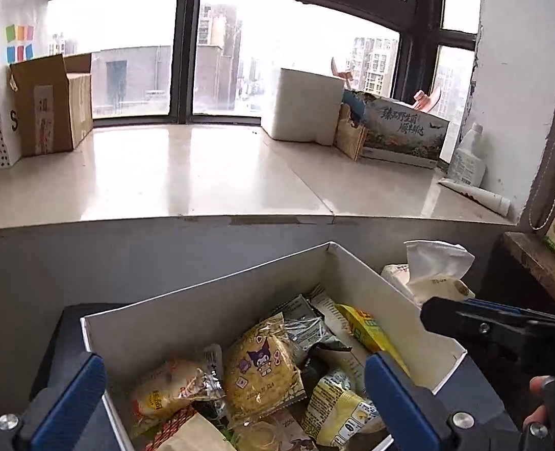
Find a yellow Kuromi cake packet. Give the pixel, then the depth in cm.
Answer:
(261,377), 25.3 cm

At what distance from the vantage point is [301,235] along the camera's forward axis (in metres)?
0.418

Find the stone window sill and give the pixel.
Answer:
[192,175]

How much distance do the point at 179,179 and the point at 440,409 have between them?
1.447ft

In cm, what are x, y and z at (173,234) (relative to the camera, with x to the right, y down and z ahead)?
(-12.3, 1.0, 35.8)

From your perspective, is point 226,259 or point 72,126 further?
point 72,126

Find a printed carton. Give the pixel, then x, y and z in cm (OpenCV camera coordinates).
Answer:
(402, 128), at (32.2, -25.1, 73.4)

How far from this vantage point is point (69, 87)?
0.474 metres

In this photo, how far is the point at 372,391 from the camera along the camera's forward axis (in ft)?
0.331

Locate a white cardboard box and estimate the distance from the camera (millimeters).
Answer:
(192, 297), 269 millimeters

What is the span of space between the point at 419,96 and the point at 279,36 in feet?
1.401

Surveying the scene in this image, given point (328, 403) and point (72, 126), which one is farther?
point (72, 126)

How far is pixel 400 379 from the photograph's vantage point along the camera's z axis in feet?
0.291

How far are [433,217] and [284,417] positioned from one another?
0.408m

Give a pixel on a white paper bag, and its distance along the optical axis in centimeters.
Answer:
(13, 56), 40.7 centimeters

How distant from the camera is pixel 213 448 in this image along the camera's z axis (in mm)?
190

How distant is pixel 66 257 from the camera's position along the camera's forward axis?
1.055 ft

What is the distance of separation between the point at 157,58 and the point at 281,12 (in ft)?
1.231

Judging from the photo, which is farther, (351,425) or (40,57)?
(40,57)

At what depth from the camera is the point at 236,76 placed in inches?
32.40

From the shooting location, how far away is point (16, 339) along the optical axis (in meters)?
0.343

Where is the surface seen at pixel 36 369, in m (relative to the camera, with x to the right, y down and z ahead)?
(-0.415, 0.241, 0.381)
